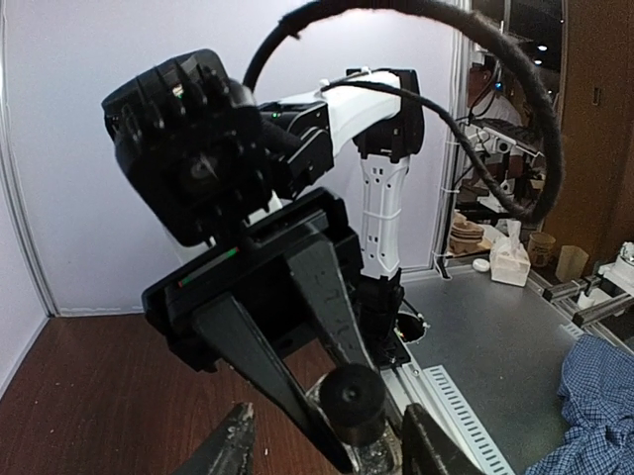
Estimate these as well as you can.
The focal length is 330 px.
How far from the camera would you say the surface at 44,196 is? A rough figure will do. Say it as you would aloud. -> Fifty-six centimetres
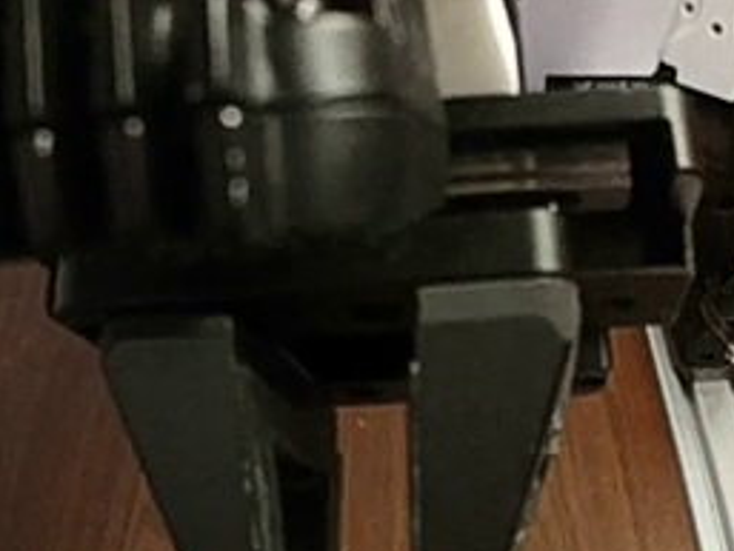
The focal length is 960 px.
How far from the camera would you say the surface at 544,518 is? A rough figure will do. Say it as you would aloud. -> Forty-seven centimetres
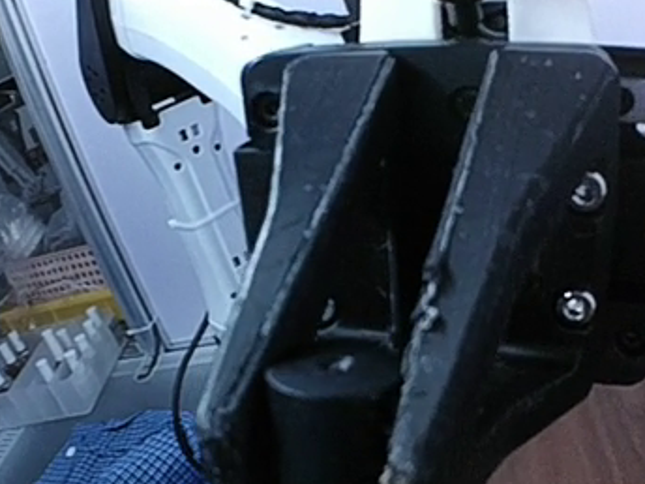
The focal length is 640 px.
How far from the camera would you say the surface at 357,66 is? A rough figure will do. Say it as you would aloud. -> Ten centimetres
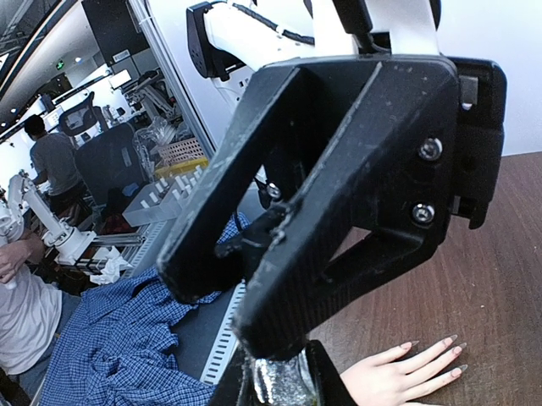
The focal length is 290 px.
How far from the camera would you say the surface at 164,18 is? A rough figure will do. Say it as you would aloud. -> Fifty-seven centimetres
